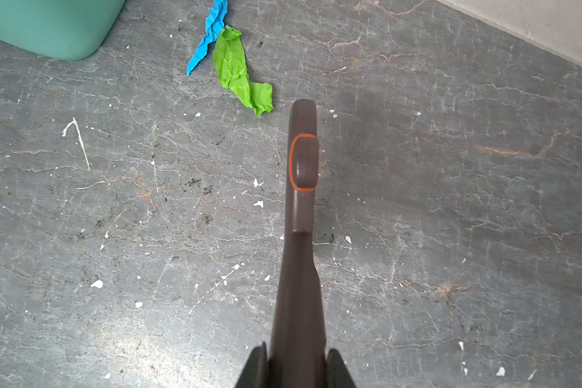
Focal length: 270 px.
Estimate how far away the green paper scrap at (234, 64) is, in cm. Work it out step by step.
True size ≈ 11.0 cm
Edge pixels: (218, 36), (262, 113)
Size in pixels = √((262 − 218)² + (113 − 36)²) = 89 px
Distance from the camera = focal length × true size ÷ size in pixels = 270 × 11.0 ÷ 89 = 33.4 cm
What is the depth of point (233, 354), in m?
0.29
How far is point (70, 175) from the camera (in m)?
0.32
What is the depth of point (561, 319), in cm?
29.7
